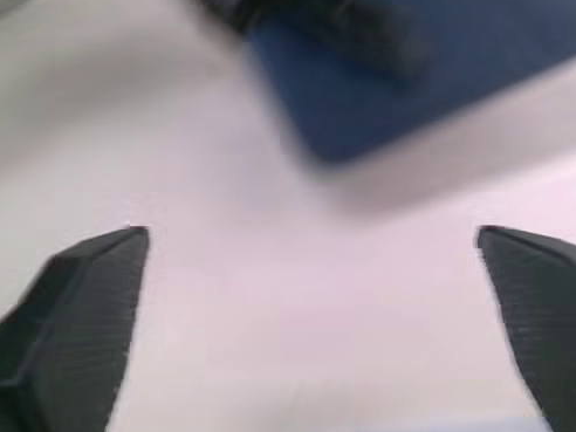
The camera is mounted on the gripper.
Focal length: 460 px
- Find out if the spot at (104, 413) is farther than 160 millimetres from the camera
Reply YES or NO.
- NO.
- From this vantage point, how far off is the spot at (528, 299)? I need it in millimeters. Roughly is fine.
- The depth of the spot at (528, 299) is 84 millimetres.
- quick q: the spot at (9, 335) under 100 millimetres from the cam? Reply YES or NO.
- YES.
